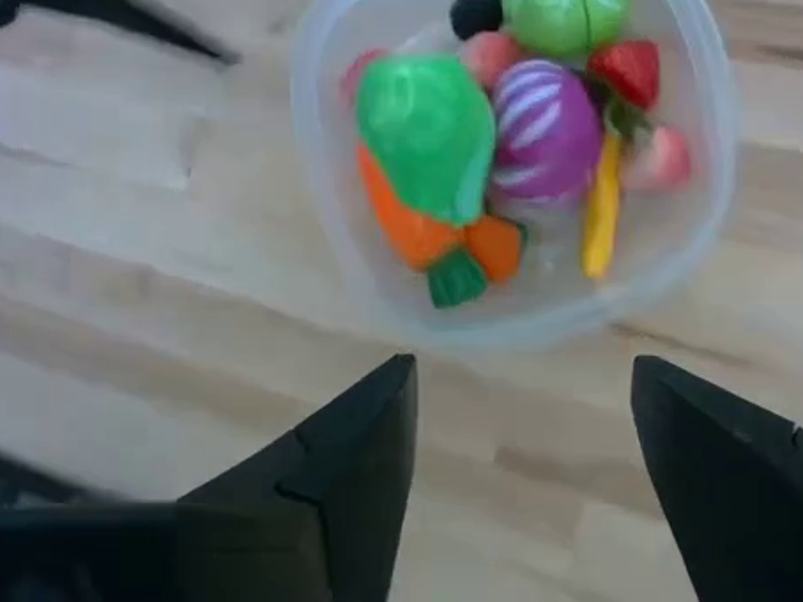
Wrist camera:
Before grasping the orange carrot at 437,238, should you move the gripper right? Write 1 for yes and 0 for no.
0
